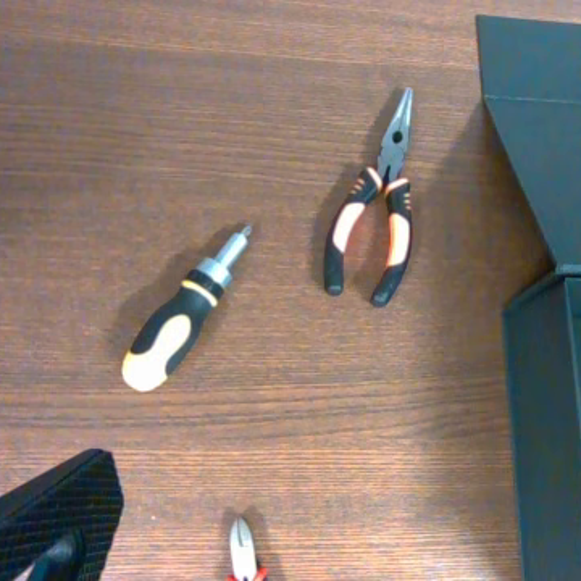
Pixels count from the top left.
how far to the long-nose pliers at (x=378, y=179) from the fingertips
Give it in inches. Roughly is fine. Answer in JSON. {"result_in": 11}
side-to-side offset of the screwdriver at (x=167, y=338) from fingertips
Give it in inches. Roughly is fine. Answer in JSON. Count right as positive. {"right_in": -4}
Does the TCP fall short of the screwdriver at (x=167, y=338) after 10 in along its heading? Answer in JSON. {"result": false}
